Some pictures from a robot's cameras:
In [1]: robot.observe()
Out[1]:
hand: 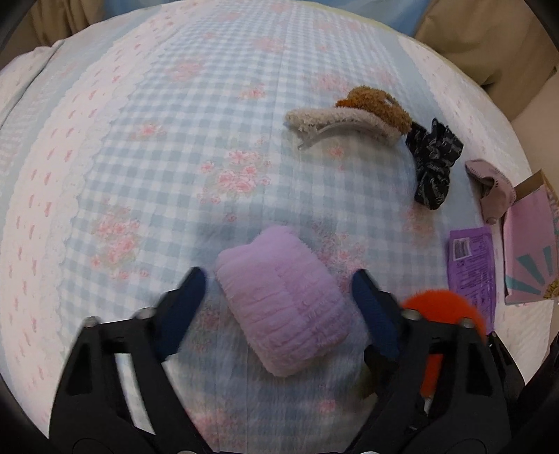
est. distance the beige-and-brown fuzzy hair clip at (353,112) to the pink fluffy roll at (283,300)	15.0 cm
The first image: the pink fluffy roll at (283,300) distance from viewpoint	9.5 cm
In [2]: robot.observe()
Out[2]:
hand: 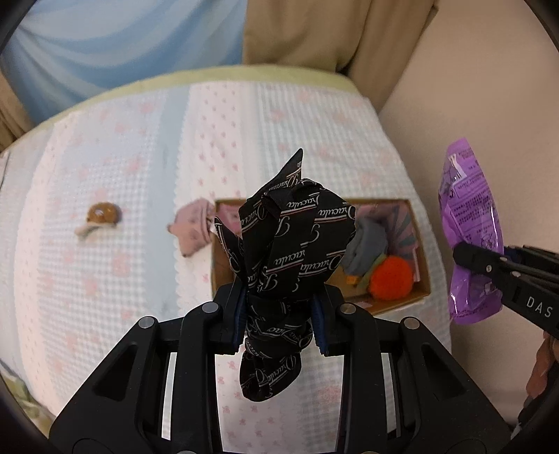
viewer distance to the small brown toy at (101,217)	30.6 cm
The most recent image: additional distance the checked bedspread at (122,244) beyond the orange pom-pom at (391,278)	4.8 cm
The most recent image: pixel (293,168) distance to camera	9.8 cm
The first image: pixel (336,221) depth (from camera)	14.4 cm
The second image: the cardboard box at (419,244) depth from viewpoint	29.2 cm
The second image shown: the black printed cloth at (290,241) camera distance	8.6 cm
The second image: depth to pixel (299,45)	53.9 cm
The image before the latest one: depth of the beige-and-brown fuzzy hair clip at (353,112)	15.5 cm
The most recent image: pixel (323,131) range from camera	48.7 cm
